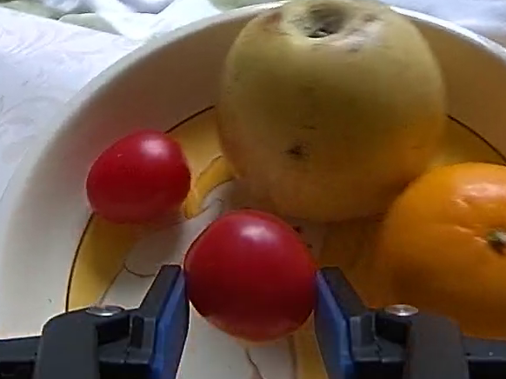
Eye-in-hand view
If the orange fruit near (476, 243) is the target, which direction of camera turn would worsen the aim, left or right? Left
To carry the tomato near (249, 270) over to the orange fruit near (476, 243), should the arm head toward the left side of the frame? No
